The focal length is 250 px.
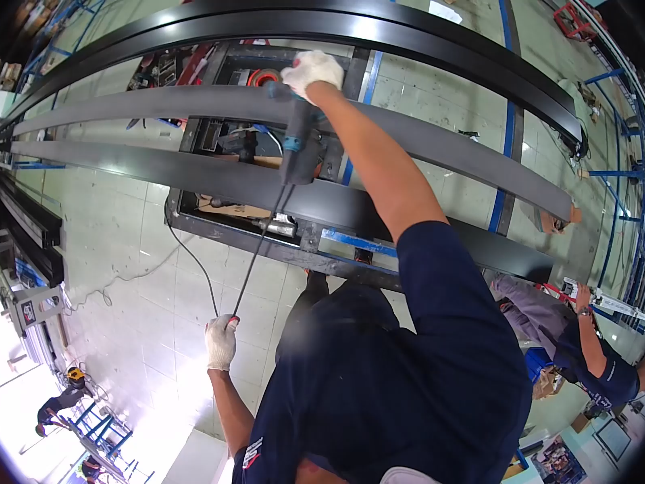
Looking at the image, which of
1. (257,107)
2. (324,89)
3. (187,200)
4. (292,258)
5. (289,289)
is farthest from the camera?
(289,289)

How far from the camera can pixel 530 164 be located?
4.175ft

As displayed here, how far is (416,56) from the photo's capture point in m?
0.554

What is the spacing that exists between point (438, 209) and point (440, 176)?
1283 millimetres

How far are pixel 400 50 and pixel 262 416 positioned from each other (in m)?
0.929

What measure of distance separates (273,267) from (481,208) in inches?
54.55

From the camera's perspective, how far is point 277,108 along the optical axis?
564mm

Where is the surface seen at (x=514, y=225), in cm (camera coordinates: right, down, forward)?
(130.7, -10.4, 131.2)

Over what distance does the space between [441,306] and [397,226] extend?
0.121m

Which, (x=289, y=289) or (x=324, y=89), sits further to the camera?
(x=289, y=289)

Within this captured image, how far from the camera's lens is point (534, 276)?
62.3 cm

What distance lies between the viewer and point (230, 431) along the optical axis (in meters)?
0.391

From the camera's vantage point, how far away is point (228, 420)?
0.407 m

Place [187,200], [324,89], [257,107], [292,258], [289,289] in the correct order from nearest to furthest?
[324,89], [257,107], [292,258], [187,200], [289,289]

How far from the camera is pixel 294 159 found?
51.2 cm

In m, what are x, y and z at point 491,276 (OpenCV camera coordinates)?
(0.561, 0.119, 0.682)

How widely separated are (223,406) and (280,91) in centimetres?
73.3

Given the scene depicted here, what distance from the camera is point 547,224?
1217 millimetres

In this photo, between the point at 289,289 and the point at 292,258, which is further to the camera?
the point at 289,289

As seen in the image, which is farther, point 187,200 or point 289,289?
point 289,289

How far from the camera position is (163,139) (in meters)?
1.360

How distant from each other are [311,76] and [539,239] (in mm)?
2010

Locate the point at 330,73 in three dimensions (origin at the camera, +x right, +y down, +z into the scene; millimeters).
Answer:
(16, -314, 384)
